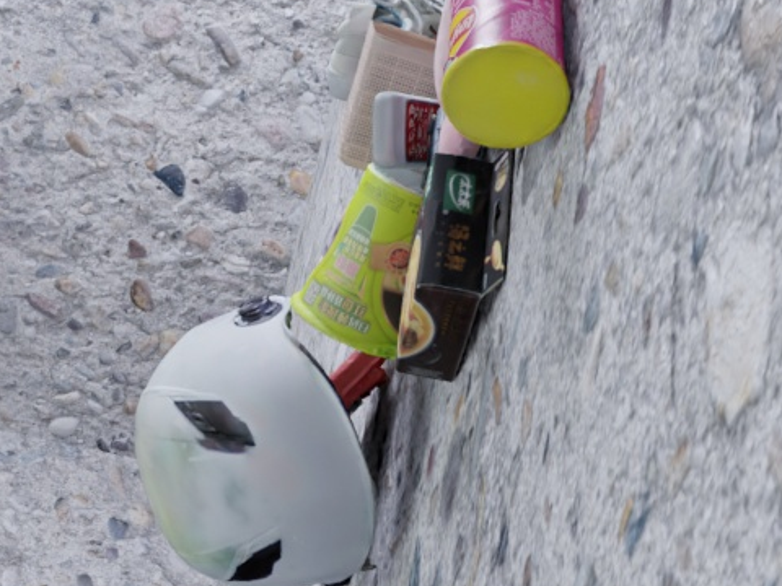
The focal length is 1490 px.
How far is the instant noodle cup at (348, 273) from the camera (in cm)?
111.2
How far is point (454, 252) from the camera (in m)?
0.95
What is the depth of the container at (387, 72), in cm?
122.5
